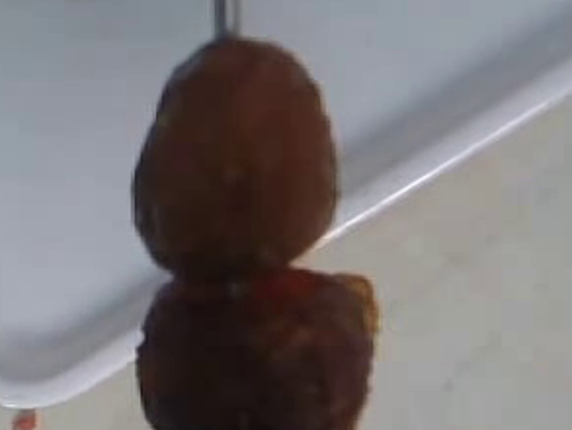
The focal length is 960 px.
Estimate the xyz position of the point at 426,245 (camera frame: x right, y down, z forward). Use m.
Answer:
(0.031, 0.007, 0.218)

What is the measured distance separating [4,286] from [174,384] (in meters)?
0.16

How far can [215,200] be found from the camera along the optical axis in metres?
0.10

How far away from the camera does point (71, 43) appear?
0.26m

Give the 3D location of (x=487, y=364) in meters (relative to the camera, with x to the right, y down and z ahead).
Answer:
(0.042, 0.032, 0.206)

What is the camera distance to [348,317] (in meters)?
0.10

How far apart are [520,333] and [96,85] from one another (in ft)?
0.42

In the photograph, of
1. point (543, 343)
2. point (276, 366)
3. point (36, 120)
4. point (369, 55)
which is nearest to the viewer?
point (276, 366)

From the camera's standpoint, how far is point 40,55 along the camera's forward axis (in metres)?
0.27

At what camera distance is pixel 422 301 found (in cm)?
21.4

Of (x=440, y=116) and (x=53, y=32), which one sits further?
(x=53, y=32)

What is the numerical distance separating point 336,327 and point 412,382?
0.11 metres

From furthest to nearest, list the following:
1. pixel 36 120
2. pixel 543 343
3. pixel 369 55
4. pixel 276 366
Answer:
pixel 36 120
pixel 369 55
pixel 543 343
pixel 276 366

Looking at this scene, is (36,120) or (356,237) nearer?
(356,237)

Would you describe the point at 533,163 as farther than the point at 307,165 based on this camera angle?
Yes

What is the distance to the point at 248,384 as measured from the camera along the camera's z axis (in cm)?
9.8

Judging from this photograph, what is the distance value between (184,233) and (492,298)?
0.408 ft

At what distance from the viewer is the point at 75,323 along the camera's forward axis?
0.792 feet

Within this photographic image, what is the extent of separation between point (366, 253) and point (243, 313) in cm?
12.4

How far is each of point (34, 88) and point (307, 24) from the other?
3.10 inches

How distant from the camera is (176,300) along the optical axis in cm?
10.3

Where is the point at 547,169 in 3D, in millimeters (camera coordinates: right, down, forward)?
(56, -10, 214)

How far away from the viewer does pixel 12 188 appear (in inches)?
10.13
